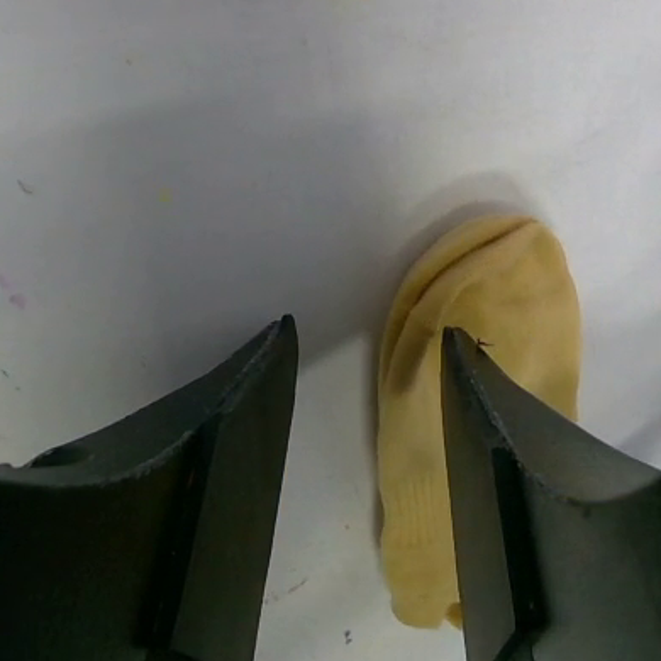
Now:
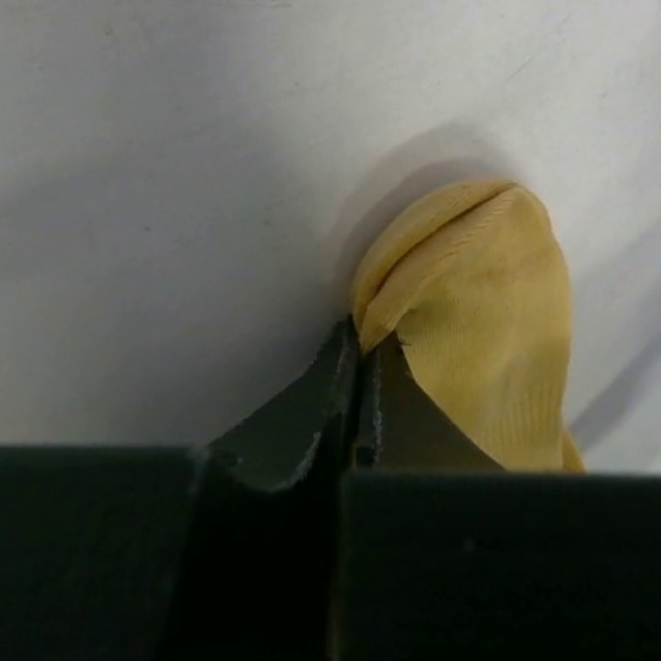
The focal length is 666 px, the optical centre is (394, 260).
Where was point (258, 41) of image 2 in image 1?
[402, 72]
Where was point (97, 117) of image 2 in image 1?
[280, 105]
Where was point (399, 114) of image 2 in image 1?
[493, 152]
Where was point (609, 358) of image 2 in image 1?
[628, 416]
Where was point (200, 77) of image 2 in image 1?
[357, 90]
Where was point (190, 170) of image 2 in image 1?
[333, 160]
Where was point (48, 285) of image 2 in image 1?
[214, 226]
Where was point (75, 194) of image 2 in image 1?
[250, 159]
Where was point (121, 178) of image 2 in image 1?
[284, 155]
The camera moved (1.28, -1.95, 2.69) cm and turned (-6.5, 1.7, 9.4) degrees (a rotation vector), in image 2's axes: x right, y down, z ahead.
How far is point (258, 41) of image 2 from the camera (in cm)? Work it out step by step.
Same point in image 1: (402, 72)
Lens distortion: small
Without the rotation = (402, 72) rotated by (6.5, -1.7, -9.4) degrees = (344, -10)
Parallax in x = 344 - 258 = 86 px
Pixels from centre = 344 - 394 = -50 px
Depth = (focal length × move right - pixels from centre × move ahead) / parallax = (666 × 1.28 - (-50) × 2.69) / 86 = (852.48 - (-134.5)) / 86 = 986.98 / 86 = 11.5 cm
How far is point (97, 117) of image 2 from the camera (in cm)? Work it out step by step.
Same point in image 1: (280, 105)
Lens distortion: small
Without the rotation = (280, 105) rotated by (6.5, -1.7, -9.4) degrees = (224, 45)
Parallax in x = 224 - 97 = 127 px
Pixels from centre = 224 - 394 = -170 px
Depth = (focal length × move right - pixels from centre × move ahead) / parallax = (666 × 1.28 - (-170) × 2.69) / 127 = (852.48 - (-457.3)) / 127 = 1309.78 / 127 = 10.3 cm
